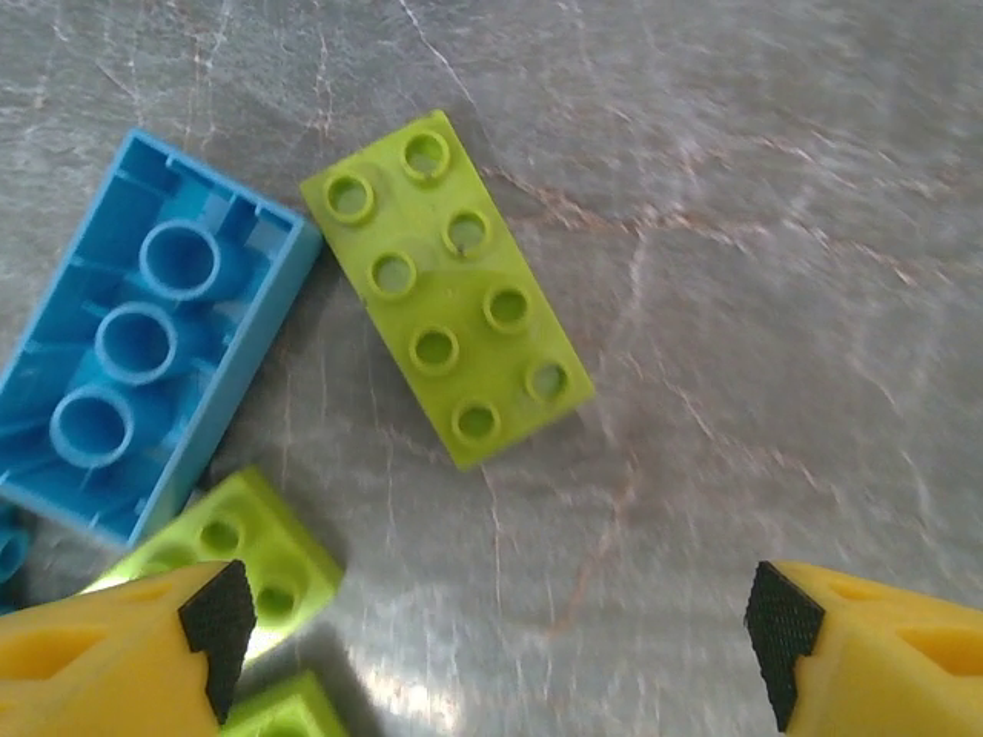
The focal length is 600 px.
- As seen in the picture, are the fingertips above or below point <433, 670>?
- above
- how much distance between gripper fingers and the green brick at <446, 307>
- 5.2 cm
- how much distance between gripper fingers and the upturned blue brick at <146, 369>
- 7.1 cm
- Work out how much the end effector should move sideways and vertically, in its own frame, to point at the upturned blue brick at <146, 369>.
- 6.2 cm to the left, 2.6 cm up
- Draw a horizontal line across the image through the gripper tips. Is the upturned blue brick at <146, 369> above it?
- yes
